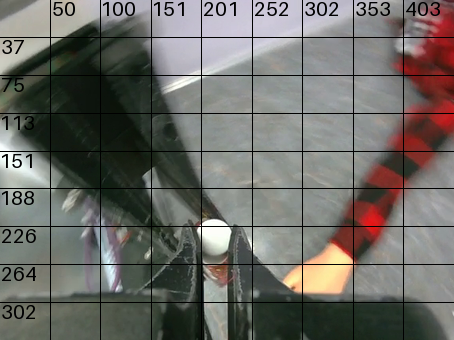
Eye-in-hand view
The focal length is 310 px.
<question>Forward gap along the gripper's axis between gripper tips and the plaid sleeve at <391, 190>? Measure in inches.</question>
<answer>9.5</answer>
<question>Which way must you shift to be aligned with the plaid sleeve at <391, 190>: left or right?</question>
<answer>right</answer>
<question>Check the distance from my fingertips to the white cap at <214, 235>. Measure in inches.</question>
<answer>0.9</answer>
